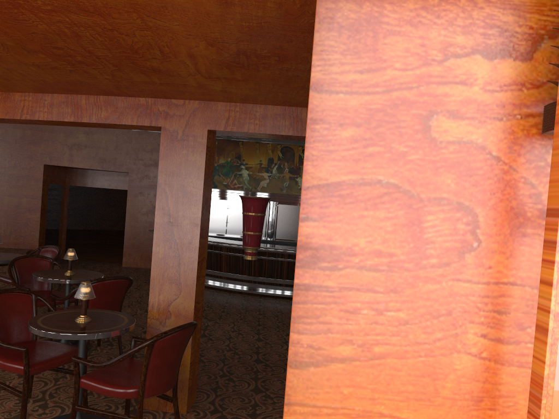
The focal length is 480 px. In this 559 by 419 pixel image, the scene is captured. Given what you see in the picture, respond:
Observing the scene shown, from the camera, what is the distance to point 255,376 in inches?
171

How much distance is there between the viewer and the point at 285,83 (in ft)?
9.02

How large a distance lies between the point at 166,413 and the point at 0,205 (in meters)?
9.94

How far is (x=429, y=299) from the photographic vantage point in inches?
36.8

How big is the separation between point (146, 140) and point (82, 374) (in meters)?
10.1

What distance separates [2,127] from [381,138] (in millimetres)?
12511

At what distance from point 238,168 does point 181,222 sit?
9.54m

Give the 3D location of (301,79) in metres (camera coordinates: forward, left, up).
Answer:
(2.63, -0.12, 0.74)

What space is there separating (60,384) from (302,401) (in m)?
3.54

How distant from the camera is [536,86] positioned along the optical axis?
0.92 m

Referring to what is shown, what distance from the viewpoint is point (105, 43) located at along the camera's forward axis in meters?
2.26

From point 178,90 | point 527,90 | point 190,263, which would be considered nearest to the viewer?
point 527,90

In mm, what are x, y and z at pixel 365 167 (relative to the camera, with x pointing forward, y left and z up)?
(932, -166, 93)

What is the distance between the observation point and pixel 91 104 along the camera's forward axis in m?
3.55

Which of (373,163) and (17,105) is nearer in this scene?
(373,163)

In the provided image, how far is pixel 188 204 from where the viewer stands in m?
3.46

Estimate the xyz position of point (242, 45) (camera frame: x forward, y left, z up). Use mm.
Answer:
(2123, 164, 751)

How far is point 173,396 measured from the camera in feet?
10.1

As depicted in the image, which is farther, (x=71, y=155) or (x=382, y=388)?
(x=71, y=155)

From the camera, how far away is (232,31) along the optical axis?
197 cm

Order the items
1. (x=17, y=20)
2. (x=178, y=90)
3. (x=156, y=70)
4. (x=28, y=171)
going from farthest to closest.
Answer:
1. (x=28, y=171)
2. (x=178, y=90)
3. (x=156, y=70)
4. (x=17, y=20)

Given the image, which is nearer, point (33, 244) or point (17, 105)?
point (17, 105)

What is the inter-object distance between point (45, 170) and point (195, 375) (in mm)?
9733
